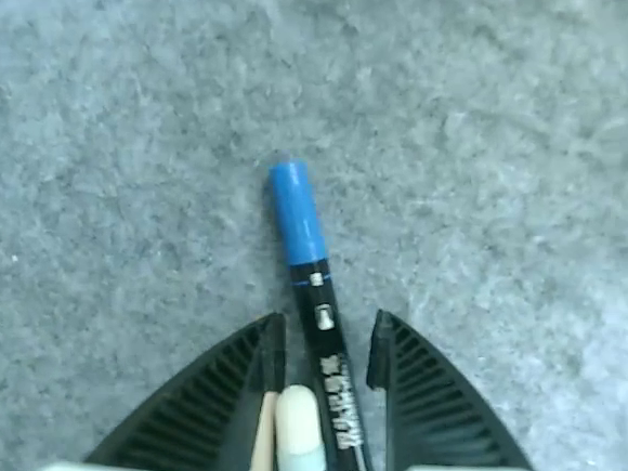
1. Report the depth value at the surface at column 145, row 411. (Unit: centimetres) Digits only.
8.9
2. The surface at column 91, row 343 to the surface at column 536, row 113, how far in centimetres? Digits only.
13.1
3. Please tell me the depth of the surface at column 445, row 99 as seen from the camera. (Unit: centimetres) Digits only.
12.6
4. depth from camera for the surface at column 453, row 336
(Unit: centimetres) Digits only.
13.1
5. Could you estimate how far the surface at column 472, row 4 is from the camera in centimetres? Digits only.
12.5
